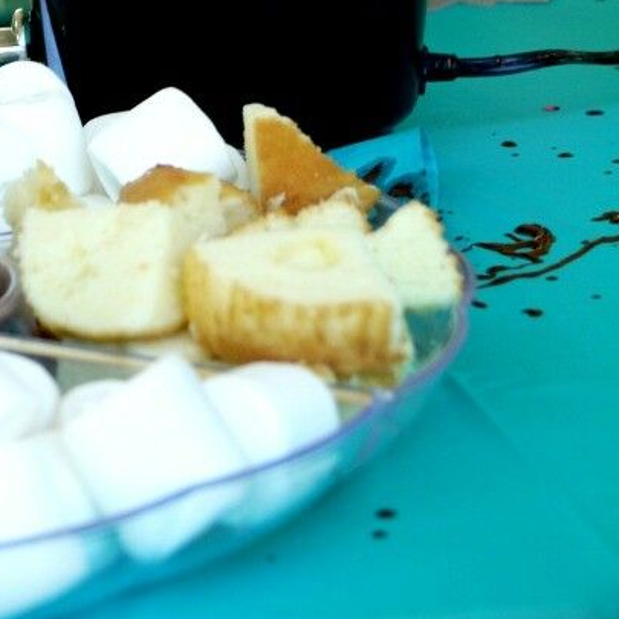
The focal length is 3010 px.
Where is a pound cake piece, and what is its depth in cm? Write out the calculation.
Pixel: (295, 300)
Opposite edges: (182, 275), (405, 327)
Size in pixels = sqrt((405 - 182)^2 + (327 - 275)^2) = 229 px
Actual size ≈ 5.9 cm
Depth = focal length * actual size / size in pixels = 3010 * 5.9 / 229 = 77.6 cm
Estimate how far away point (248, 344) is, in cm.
77.3
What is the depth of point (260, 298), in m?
0.77
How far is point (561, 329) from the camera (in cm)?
87.1
